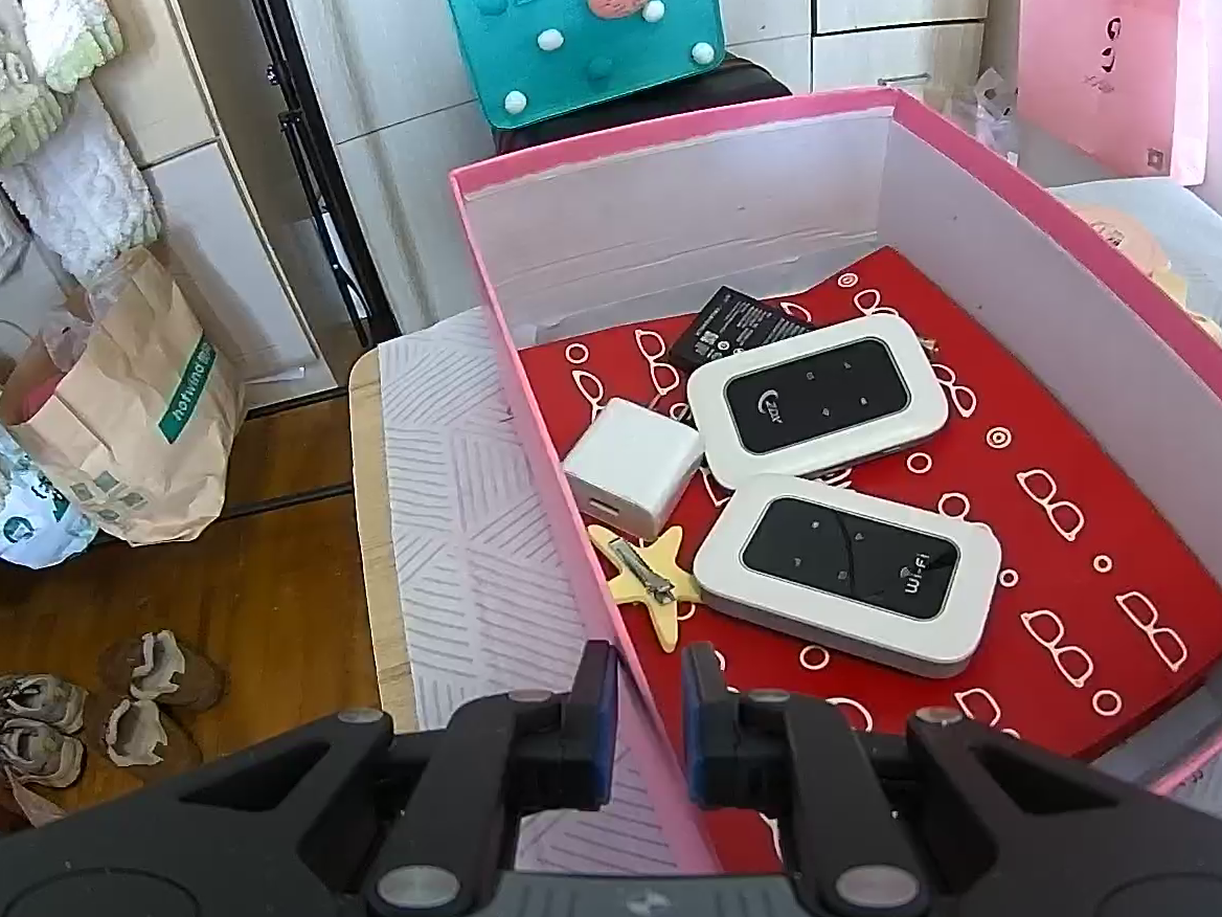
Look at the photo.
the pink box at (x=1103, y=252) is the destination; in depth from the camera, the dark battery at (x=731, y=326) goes closer
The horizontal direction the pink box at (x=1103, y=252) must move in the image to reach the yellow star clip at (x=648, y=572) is left.
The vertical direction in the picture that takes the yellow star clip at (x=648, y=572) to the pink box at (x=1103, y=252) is up.
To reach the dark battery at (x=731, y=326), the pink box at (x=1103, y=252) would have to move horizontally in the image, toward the left.
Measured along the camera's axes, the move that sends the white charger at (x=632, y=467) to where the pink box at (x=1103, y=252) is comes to 0.167 meters to the right, 0.076 meters up and 0.049 meters back.
